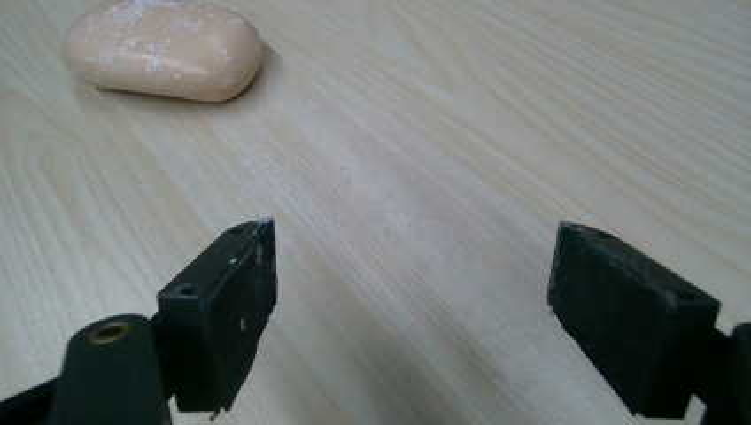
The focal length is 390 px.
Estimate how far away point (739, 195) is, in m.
0.164
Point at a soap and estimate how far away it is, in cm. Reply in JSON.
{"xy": [165, 48], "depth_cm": 16.8}
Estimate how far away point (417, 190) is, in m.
0.165
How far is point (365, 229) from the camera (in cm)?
15.7
